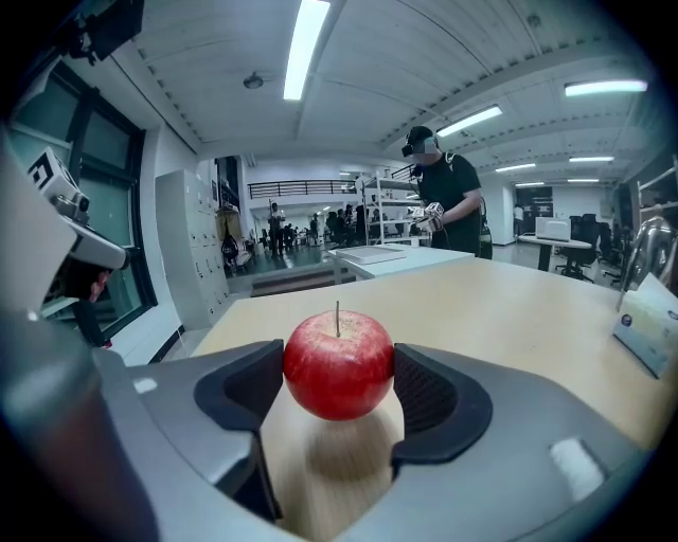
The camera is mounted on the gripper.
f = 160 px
**Question:** Is the red apple seen at (x=337, y=364) more remote from the camera than the spot at (x=387, y=198)?
[A] Yes [B] No
**Answer:** B

**Question:** Is the spot at (x=203, y=284) more remote from the camera than the spot at (x=214, y=138)?
[A] Yes [B] No
**Answer:** B

**Question:** Is the spot at (x=380, y=127) more remote from the camera than the spot at (x=345, y=317)?
[A] No [B] Yes
**Answer:** B

**Question:** Is the spot at (x=217, y=304) more remote from the camera than the spot at (x=413, y=124)?
[A] Yes [B] No
**Answer:** B

**Question:** Tell me how far it is between the red apple seen at (x=337, y=364) and the spot at (x=387, y=198).
[A] 0.97 m [B] 3.36 m [C] 1.80 m [D] 6.28 m
**Answer:** B

